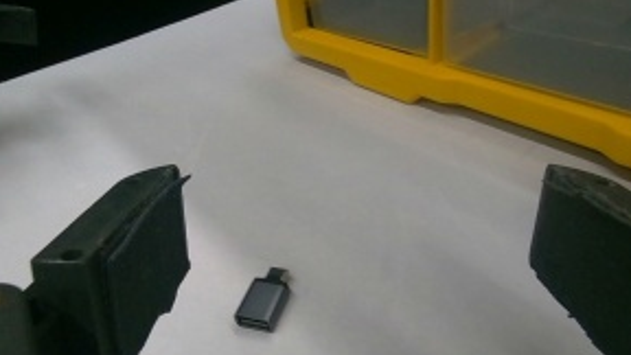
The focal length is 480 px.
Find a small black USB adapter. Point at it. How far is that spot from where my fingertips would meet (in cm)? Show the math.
Where the fingertips would meet: at (358, 209), depth ≈ 11.2 cm
Small black USB adapter: at (261, 305), depth ≈ 17.1 cm
Ahead = object depth − fingertip depth = 17.1 − 11.2 = 5.9 cm
Right of the fingertips ≈ -3.0 cm
Down from the fingertips ≈ 3.8 cm
Distance = √(ahead² + right² + down²) = √(5.9² + (-3.0)² + 3.8²) = 7.6 cm
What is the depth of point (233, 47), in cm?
40.7
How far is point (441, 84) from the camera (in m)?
0.259
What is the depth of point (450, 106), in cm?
27.9
